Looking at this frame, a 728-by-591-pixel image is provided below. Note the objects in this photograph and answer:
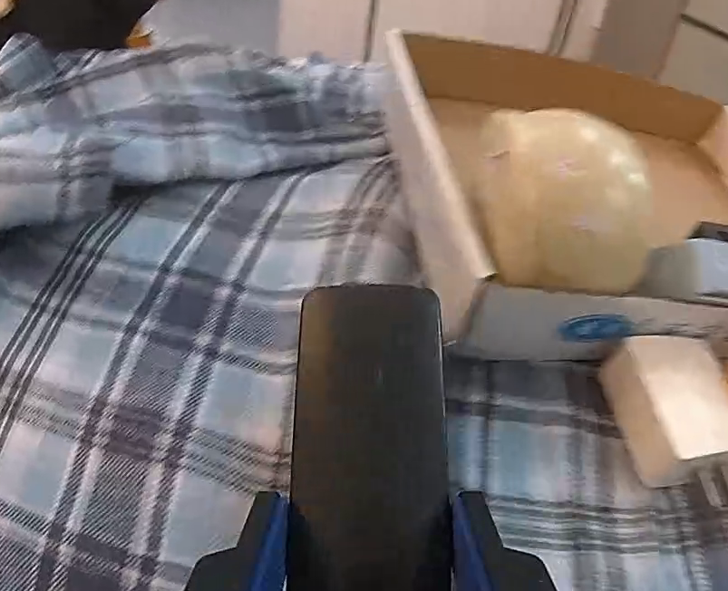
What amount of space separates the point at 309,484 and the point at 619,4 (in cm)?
168.4

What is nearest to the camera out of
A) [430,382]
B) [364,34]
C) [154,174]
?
[430,382]

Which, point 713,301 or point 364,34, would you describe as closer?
point 713,301

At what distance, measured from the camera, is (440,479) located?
0.116m

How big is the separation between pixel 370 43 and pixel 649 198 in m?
1.584

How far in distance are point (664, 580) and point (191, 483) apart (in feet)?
0.476

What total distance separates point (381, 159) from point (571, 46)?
62.25 inches

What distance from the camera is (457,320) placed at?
17.5 cm

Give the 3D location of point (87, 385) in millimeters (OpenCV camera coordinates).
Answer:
(-88, 27, 161)

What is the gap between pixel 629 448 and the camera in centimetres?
16.6

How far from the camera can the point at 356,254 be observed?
20.5 centimetres

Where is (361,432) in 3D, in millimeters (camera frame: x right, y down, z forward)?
(-1, 30, 119)

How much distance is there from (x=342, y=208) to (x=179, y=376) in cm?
9.8

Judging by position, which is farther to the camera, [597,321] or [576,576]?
[597,321]

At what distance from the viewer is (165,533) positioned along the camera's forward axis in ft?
0.428

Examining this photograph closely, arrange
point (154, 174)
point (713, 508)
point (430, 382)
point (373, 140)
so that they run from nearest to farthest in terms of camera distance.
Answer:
point (430, 382) < point (713, 508) < point (154, 174) < point (373, 140)

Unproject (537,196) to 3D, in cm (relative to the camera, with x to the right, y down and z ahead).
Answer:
(4.9, -2.9, 15.3)

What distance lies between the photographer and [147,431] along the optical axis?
152mm

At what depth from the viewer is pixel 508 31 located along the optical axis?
1505 mm

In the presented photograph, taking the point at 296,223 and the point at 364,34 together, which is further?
the point at 364,34

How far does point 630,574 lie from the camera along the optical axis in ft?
0.451

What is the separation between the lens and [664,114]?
0.319 meters

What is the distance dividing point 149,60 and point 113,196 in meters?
0.085
